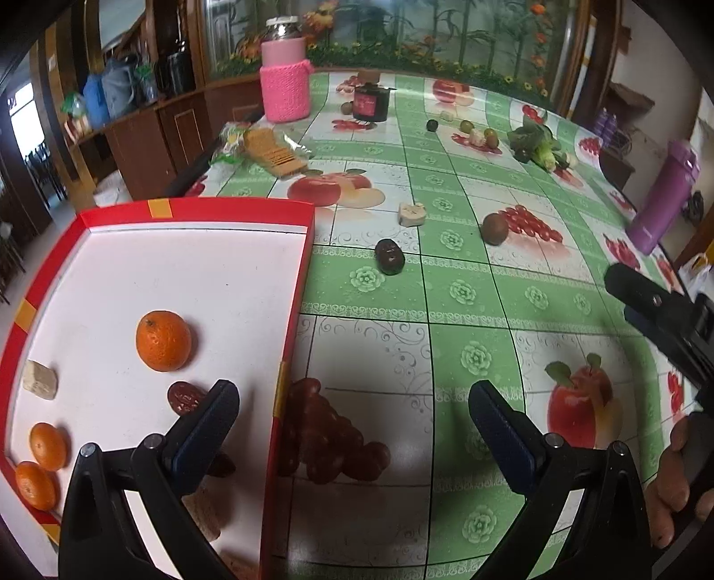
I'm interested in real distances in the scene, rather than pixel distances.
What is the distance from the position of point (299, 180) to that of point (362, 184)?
2.47 inches

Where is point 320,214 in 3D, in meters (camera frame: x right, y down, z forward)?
(-0.028, -0.072, 0.218)

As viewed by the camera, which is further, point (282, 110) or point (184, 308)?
point (282, 110)

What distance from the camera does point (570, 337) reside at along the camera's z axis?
0.159 m

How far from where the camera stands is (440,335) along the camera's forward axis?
157 mm

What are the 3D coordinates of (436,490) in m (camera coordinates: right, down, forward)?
(0.040, 0.093, 0.108)

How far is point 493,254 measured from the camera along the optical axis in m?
0.202

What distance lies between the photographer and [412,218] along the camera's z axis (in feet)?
0.664

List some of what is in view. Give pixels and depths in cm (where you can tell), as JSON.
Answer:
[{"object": "pale chunk", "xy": [40, 379]}, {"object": "brown fruit", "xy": [496, 228], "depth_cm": 19.4}, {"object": "red date", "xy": [185, 397], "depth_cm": 10.7}]

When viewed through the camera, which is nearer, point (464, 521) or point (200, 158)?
point (464, 521)

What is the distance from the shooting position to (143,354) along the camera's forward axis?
0.353ft

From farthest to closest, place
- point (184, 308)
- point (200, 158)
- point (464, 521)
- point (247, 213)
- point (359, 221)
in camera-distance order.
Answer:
point (200, 158), point (359, 221), point (247, 213), point (184, 308), point (464, 521)

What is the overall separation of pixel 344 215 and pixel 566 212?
288 mm

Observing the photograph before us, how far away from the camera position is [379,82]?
1.383 ft

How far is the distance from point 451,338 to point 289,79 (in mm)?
406

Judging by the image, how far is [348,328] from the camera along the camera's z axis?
0.159 m

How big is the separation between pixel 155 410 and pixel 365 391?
117 millimetres

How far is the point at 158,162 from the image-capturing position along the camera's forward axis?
99.6 centimetres
